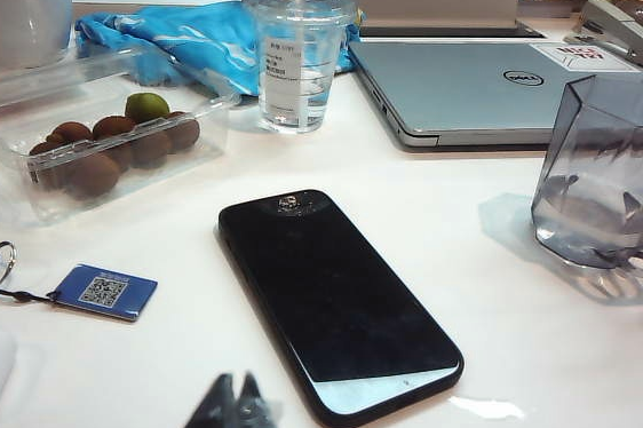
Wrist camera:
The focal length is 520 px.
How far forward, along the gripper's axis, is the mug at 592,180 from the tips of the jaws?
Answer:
Around 20.3cm to go.
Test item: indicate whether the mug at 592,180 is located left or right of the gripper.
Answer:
For the mug at 592,180, it's right.
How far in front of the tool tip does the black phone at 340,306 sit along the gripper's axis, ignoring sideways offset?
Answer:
I'd say 15.0cm.
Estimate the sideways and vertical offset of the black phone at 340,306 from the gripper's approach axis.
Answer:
It's 3.7cm to the right and 11.3cm down.
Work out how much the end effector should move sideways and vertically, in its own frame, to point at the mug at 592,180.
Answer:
Go 18.4cm to the right and 6.4cm down.
